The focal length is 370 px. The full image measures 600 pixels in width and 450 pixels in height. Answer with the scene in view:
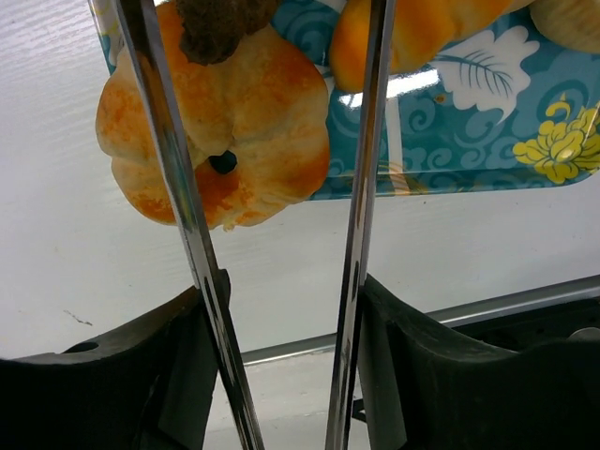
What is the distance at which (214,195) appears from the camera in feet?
0.632

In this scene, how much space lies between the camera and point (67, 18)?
0.569 feet

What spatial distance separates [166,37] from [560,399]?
152mm

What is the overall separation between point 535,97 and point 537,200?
2.79 inches

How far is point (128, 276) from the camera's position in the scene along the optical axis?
26.0 centimetres

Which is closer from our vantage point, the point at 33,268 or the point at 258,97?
the point at 258,97

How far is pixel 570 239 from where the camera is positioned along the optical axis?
0.258 meters

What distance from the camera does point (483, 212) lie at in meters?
0.242

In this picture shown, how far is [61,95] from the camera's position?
0.630 ft

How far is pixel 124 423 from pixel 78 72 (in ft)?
0.608

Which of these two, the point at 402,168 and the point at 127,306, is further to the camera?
the point at 127,306

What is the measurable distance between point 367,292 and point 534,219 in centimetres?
19.2

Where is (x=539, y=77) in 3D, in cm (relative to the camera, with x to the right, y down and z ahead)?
(12.6, -8.0, 19.4)

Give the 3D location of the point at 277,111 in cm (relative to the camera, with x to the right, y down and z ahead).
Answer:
(-1.0, -4.9, 15.5)

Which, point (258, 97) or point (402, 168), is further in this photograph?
point (402, 168)

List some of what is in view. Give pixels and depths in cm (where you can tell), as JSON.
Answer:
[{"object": "ring donut", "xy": [220, 131]}, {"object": "bread", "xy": [217, 23], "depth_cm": 11.6}]

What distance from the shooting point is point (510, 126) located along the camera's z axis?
0.207 m

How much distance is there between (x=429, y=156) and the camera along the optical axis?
216mm
